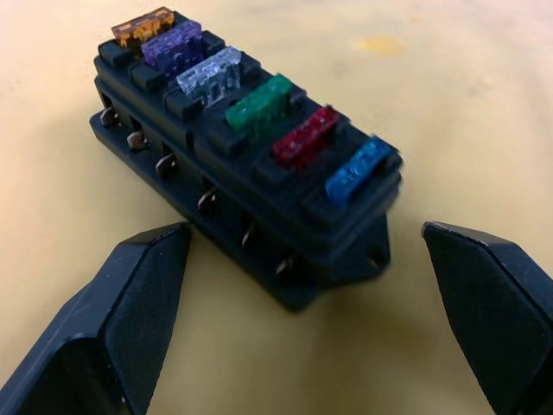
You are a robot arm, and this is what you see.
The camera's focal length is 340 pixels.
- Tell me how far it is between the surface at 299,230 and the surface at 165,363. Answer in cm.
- 4.6 centimeters
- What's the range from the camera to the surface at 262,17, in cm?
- 17.4 centimeters
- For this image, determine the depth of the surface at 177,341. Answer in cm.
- 8.7 centimeters
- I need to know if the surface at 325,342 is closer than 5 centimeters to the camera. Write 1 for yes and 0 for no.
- 0
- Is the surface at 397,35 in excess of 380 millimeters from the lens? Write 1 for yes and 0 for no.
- 0
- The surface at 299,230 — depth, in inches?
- 3.2 inches
